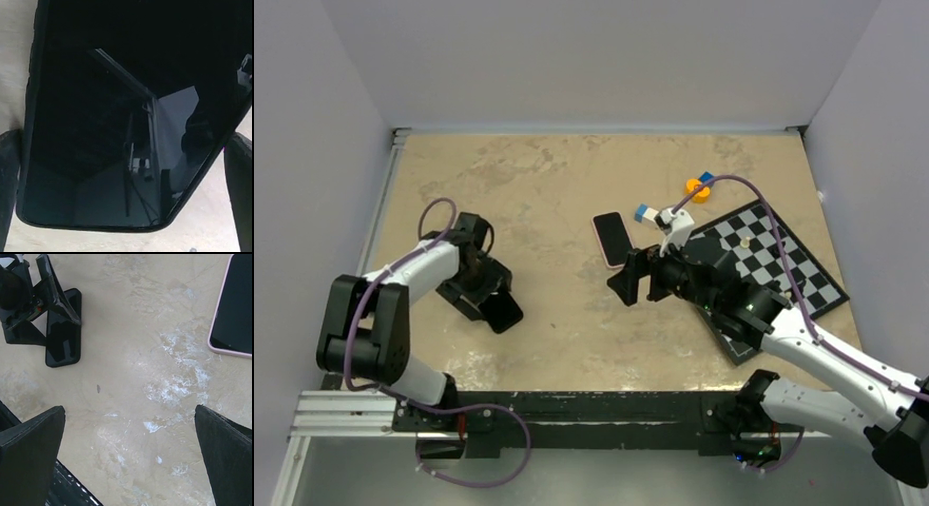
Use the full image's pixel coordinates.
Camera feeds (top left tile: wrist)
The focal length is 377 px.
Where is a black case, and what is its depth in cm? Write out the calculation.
Location: (151, 64)
Edges: (30, 49), (250, 107)
Size in the image = sqrt((250 - 30)^2 + (107 - 49)^2) = 228 px
True size: about 7.8 cm
Depth = focal length * true size / size in the image = 377 * 7.8 / 228 = 12.9 cm
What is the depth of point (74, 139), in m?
0.14
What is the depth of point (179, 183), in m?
0.16
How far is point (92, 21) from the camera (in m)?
0.11
